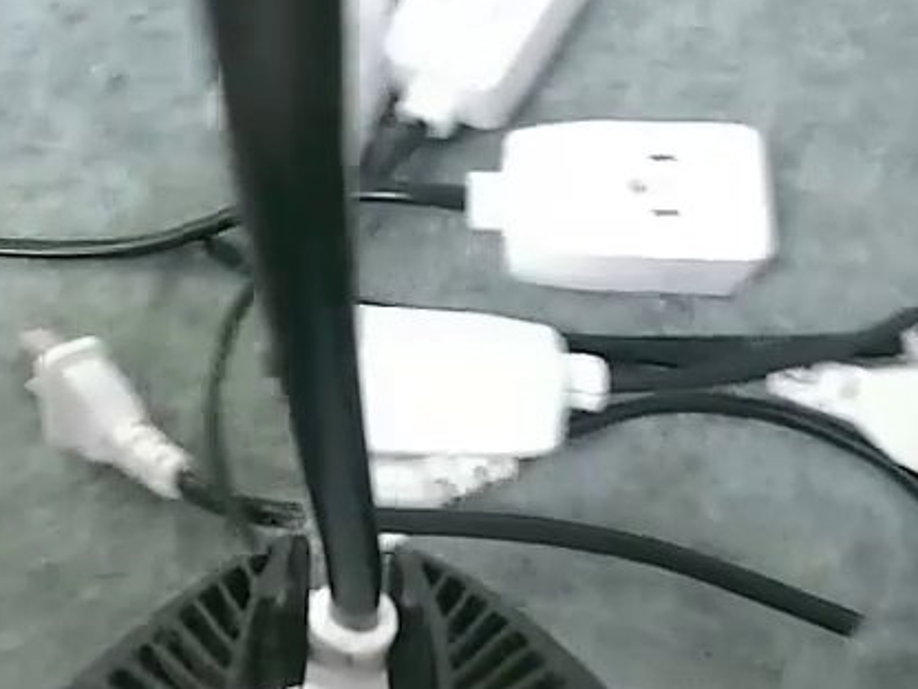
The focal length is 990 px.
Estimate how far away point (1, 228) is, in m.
0.240
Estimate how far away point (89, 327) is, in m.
0.228
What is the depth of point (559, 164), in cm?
19.9
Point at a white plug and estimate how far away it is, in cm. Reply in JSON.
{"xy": [599, 204], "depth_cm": 19.6}
